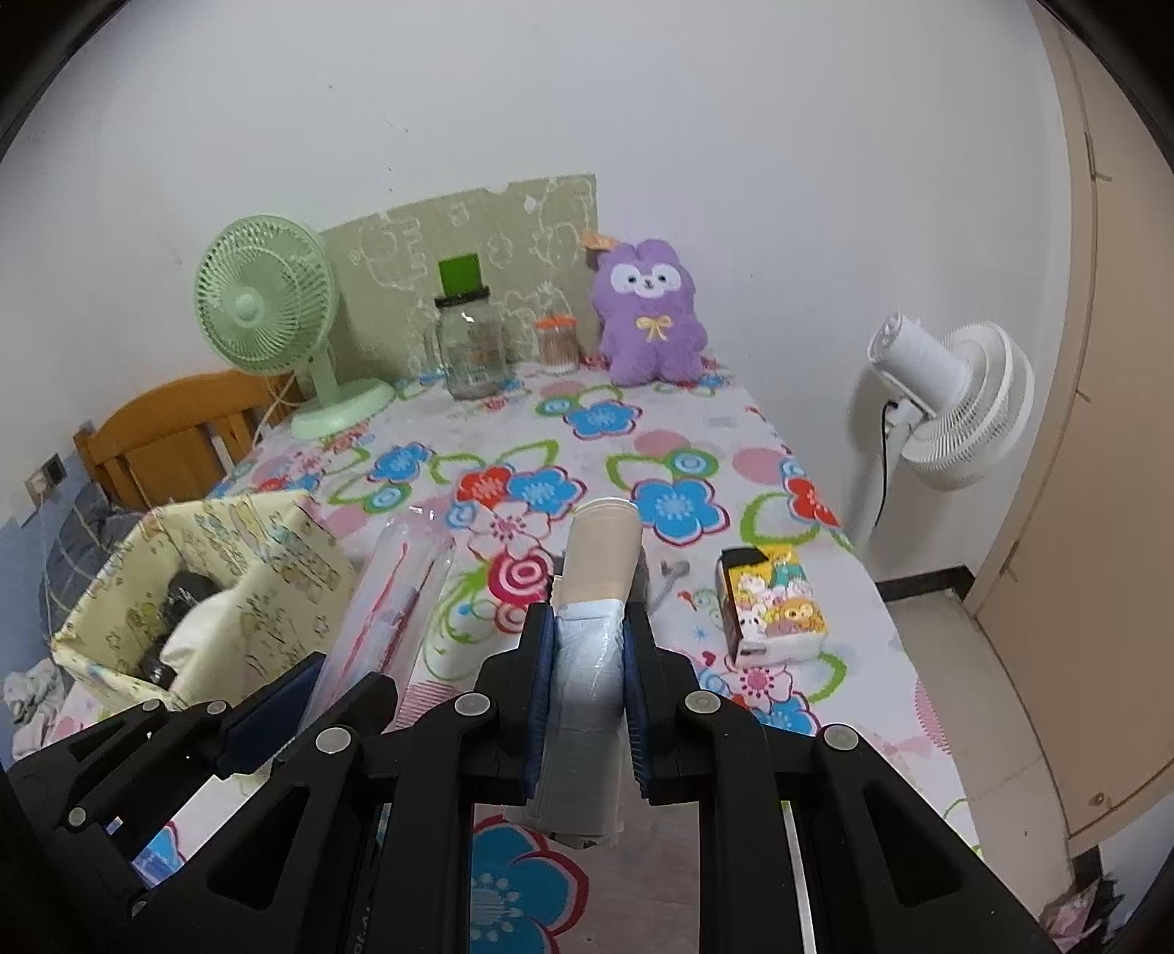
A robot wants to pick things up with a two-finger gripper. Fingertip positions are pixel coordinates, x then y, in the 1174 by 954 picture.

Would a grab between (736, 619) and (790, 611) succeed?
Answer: No

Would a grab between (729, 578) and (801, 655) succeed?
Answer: No

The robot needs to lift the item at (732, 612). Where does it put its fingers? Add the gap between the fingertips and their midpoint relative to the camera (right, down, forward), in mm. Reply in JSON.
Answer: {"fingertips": [[701, 627], [825, 613]], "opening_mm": 78, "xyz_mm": [105, 68, 239]}

